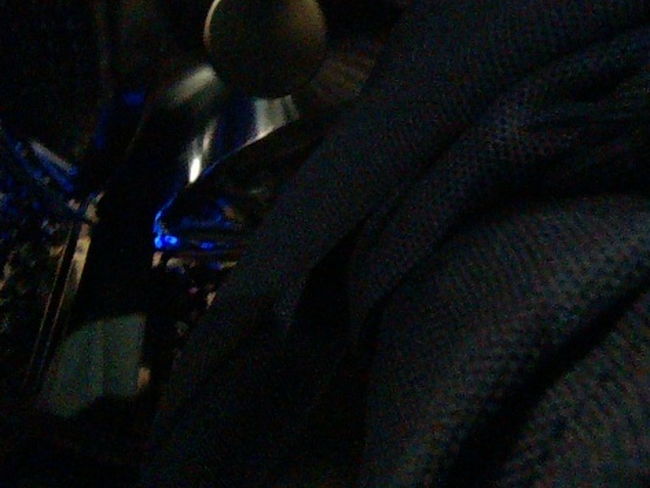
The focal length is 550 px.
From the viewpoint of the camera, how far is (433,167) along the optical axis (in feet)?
0.206

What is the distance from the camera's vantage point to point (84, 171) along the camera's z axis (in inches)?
19.88

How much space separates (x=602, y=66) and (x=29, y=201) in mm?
503

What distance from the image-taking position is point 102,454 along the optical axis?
313 millimetres

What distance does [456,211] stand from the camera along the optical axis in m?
0.060

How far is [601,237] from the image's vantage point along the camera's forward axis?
2.03 inches

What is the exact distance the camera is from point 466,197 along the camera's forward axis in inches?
2.33

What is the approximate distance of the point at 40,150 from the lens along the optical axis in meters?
0.483

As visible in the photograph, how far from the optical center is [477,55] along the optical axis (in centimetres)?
6.1

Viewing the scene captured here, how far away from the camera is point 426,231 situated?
0.206 ft

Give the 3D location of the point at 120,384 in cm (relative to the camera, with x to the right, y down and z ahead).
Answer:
(-13.9, 9.5, 38.4)

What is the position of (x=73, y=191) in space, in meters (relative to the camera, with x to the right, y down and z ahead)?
(-0.229, -0.048, 0.511)

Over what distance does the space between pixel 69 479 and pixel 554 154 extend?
29.9cm

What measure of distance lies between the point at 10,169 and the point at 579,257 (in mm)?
507

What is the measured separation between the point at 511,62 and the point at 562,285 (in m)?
0.025

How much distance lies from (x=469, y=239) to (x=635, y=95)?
22mm

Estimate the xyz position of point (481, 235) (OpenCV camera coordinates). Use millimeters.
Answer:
(17, -1, 59)
